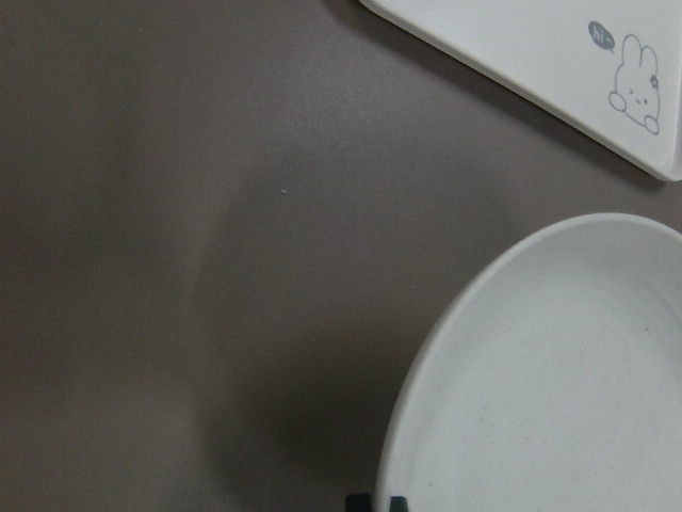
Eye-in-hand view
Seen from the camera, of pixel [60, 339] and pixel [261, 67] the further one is pixel [261, 67].
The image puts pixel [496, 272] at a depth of seventeen centimetres.
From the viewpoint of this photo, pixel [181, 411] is nineteen centimetres away.
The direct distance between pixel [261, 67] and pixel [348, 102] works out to four centimetres.
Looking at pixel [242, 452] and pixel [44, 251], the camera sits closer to pixel [44, 251].
